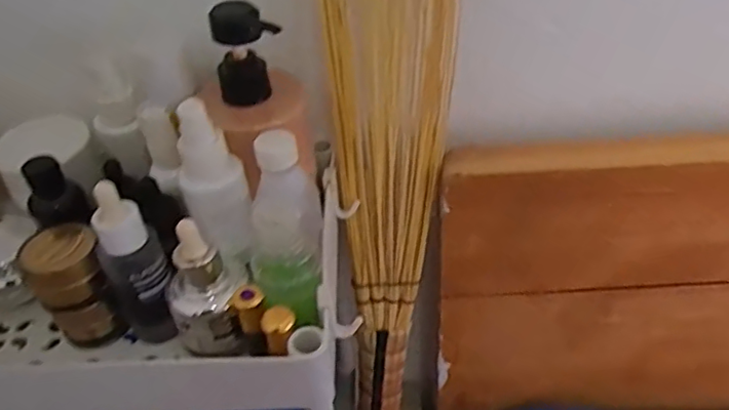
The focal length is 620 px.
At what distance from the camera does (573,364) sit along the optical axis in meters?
0.566

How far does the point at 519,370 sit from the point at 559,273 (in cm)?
13.6

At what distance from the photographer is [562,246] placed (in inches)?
18.20

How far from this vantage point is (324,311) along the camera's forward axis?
341 mm

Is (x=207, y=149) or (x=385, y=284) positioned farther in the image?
(x=385, y=284)

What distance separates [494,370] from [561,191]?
8.41 inches

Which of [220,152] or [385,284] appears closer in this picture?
[220,152]

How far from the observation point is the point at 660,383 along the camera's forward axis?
0.588 meters

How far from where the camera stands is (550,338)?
0.541m

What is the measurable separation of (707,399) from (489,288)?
0.286 m

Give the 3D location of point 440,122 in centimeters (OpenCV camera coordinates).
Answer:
(5.1, -5.6, 41.8)

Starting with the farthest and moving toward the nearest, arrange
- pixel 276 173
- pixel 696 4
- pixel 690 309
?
1. pixel 696 4
2. pixel 690 309
3. pixel 276 173

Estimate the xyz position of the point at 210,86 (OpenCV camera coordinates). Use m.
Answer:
(-0.096, -0.074, 0.388)

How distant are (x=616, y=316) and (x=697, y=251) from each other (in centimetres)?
8.6

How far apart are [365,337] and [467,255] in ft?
0.351

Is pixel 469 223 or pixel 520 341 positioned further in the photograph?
pixel 520 341

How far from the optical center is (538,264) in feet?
1.554

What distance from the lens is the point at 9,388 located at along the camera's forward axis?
33.8 centimetres

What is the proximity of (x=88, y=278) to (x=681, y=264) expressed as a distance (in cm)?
41.7

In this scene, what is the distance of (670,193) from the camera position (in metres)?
0.431

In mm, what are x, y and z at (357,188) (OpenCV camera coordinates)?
(-5, -12, 433)

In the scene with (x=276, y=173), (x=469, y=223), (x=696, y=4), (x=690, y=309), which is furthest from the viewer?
(x=696, y=4)

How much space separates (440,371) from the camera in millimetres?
560
